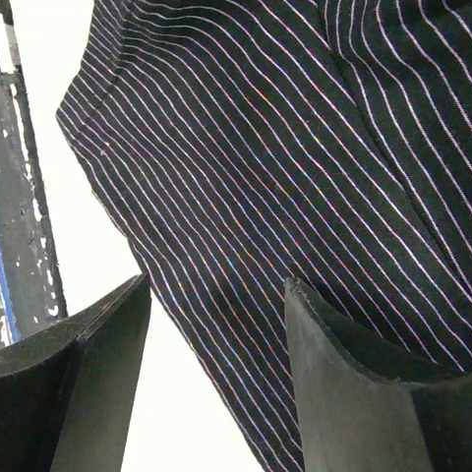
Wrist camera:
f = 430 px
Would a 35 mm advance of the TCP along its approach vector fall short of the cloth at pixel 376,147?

nope

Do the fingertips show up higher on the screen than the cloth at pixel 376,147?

nope

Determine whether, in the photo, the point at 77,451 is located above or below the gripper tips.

below

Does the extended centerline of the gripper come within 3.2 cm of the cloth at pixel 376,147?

nope

